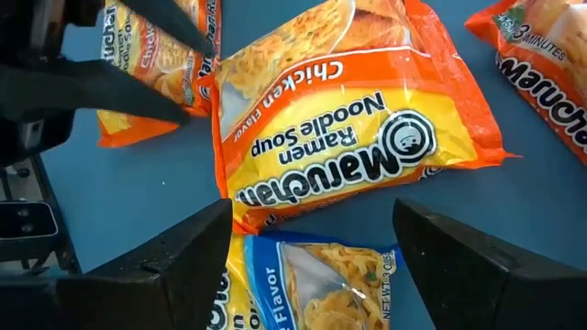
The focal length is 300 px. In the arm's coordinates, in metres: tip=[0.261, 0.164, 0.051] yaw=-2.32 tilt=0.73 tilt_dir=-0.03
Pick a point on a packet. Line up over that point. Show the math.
Packet: pixel (535, 28)
Going straight down, the gripper lands at: (365, 213)
Gap right in the image ≈ 0.075 m
Gap up in the image ≈ 0.069 m
Image right, in the arm's axes = (cos(yaw), sin(yaw)) = (cos(-2.32), sin(-2.32)) = (-0.681, -0.732)
Image up, in the arm's axes = (-sin(yaw), cos(yaw)) = (0.732, -0.681)
Move = gap right × image right + gap up × image up = 0.075 × (-0.681, -0.732) + 0.069 × (0.732, -0.681) = (-0.001, -0.102) m
Goal = tip + move = (0.261, 0.164) + (-0.001, -0.102) = (0.260, 0.062) m
Distance to move = √((-0.001)² + (-0.102)²) = 0.102 m
Already lined up (within 0.02 m)? 0.102 ≥ 0.02, so no
